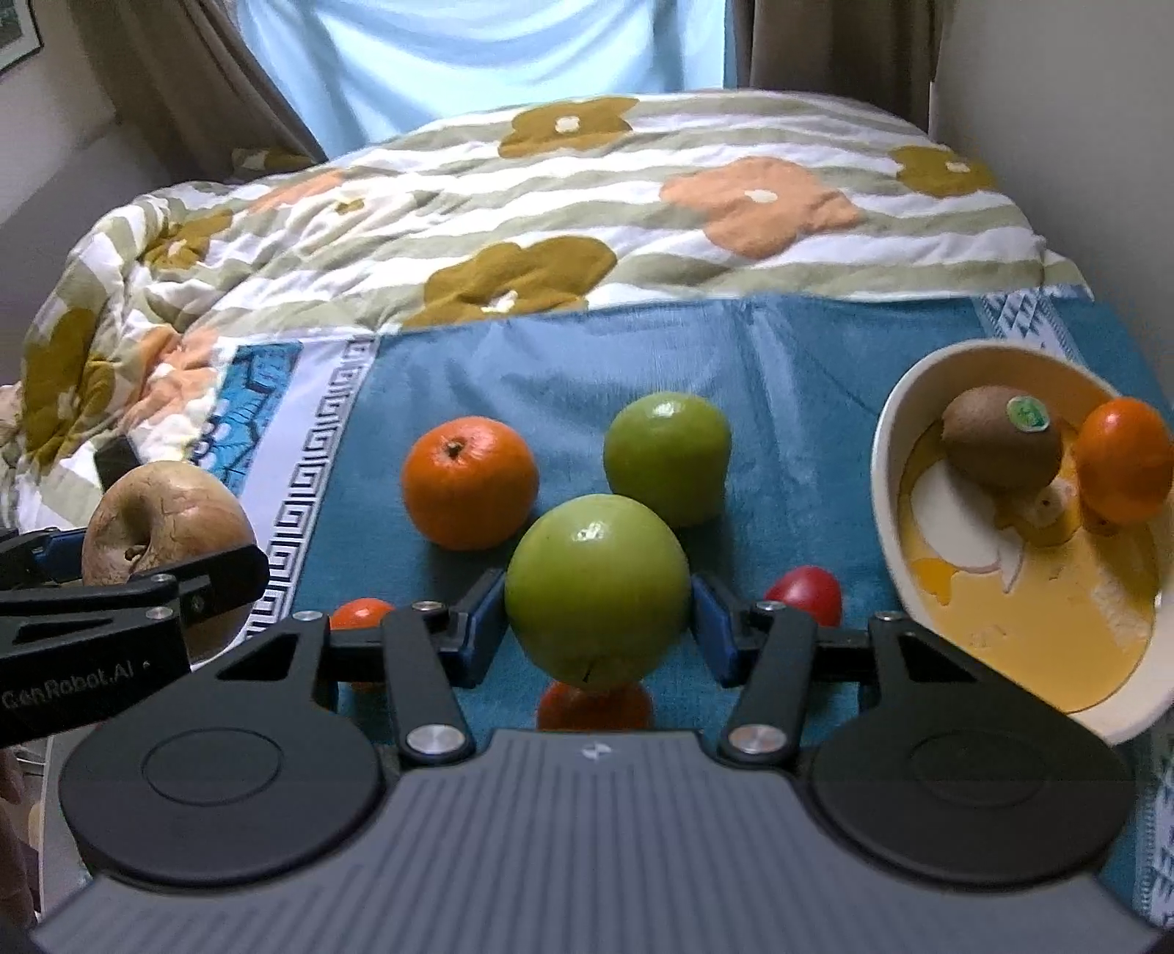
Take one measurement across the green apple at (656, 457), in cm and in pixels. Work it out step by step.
Physical size ≈ 4.8 cm
Edge pixels: (603, 449), (727, 468)
Apparent size = sqrt((727 - 603)^2 + (468 - 449)^2) = 125 px
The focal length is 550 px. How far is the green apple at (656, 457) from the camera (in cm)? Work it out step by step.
Distance = focal length * physical size / apparent size = 550 * 4.8 / 125 = 21.1 cm
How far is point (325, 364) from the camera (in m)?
0.325
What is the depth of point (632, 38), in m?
1.125
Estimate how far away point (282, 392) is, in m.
0.316
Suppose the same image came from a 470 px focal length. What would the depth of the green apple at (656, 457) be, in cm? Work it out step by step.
Distance = focal length * physical size / apparent size = 470 * 4.8 / 125 = 18.0 cm
